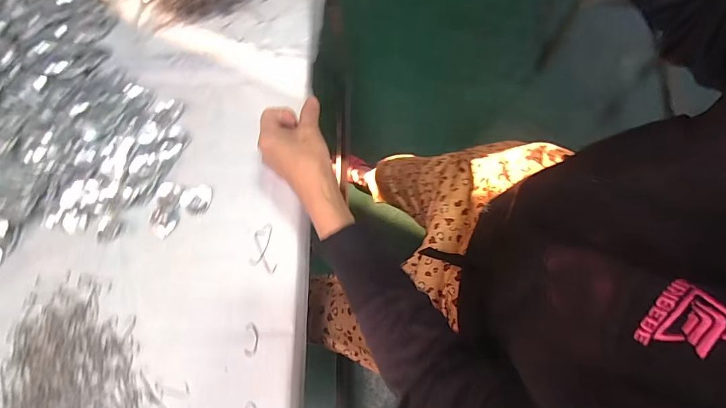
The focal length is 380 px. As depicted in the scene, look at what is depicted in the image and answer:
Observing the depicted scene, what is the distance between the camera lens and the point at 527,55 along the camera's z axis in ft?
4.74

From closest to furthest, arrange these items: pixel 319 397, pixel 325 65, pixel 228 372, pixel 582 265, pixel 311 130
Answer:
pixel 582 265
pixel 311 130
pixel 228 372
pixel 319 397
pixel 325 65

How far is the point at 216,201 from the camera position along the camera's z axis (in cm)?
47.9

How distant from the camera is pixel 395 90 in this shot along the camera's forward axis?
1.52 m

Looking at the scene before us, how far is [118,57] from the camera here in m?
0.55

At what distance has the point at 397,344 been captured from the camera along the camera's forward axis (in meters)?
0.31

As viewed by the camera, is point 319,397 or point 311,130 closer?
point 311,130

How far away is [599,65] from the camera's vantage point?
4.783ft

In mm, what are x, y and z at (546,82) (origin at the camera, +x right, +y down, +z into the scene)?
(713, -475, 1509)

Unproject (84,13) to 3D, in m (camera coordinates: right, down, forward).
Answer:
(-0.416, -0.285, 0.570)

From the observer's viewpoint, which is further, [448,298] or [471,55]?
[471,55]

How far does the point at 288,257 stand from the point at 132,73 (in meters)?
0.35

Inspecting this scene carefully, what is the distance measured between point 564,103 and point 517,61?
28.6 cm

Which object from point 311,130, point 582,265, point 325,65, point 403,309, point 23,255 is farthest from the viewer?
point 325,65

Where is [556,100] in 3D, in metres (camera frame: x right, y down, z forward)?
(0.780, -0.416, 1.564)

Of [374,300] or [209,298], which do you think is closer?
[374,300]

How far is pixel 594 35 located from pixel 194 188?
4.896 ft

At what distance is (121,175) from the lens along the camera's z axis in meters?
0.49

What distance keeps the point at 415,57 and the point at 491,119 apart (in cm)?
42.3

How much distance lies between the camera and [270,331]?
1.415ft

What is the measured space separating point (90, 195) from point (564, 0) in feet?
5.14

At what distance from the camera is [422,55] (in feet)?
4.86

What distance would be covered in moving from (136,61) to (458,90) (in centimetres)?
122.6
